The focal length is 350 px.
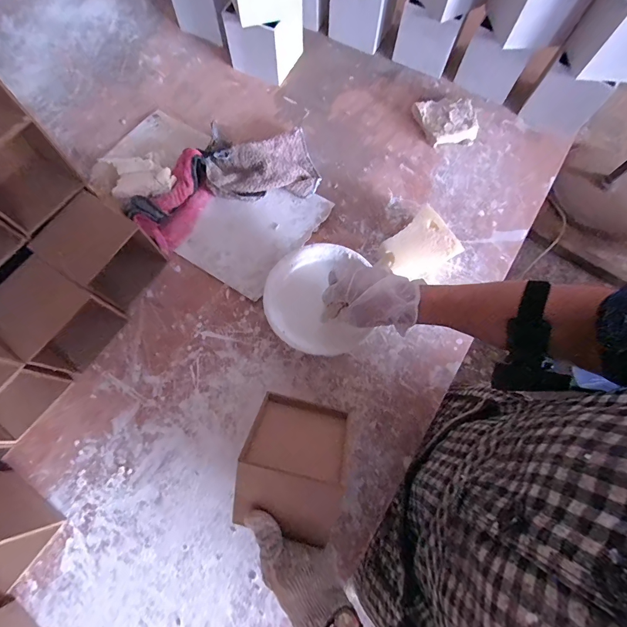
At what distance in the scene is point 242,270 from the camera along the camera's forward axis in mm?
580

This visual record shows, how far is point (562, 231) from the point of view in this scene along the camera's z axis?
133.9 cm

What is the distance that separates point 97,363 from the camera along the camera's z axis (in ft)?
1.748

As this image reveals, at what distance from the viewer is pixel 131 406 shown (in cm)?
51.7

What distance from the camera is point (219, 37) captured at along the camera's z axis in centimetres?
73.8

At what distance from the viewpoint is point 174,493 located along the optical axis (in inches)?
18.69

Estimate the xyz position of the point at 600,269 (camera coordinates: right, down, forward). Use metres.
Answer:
(1.075, -0.166, 1.300)

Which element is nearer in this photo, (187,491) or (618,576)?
(618,576)

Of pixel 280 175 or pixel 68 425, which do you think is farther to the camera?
pixel 280 175

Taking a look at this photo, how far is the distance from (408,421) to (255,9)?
74.0 cm

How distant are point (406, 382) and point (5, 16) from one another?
3.767 ft

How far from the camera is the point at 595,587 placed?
0.539ft

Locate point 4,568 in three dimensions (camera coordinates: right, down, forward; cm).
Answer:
(-41.1, 34.0, 46.2)

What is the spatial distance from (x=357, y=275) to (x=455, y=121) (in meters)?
0.445

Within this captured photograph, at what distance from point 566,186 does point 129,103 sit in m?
1.507

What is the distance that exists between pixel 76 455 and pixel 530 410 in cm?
58.4

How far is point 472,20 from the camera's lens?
66.0cm

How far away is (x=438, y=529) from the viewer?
0.315m

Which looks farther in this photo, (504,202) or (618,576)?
(504,202)

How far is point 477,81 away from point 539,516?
2.651ft

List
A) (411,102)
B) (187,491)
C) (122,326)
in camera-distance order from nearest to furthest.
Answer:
(187,491) → (122,326) → (411,102)

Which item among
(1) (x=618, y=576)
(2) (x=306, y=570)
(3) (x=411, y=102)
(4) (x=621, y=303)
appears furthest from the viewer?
(3) (x=411, y=102)

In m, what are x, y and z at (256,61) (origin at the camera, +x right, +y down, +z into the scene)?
(-0.113, -0.503, 0.694)
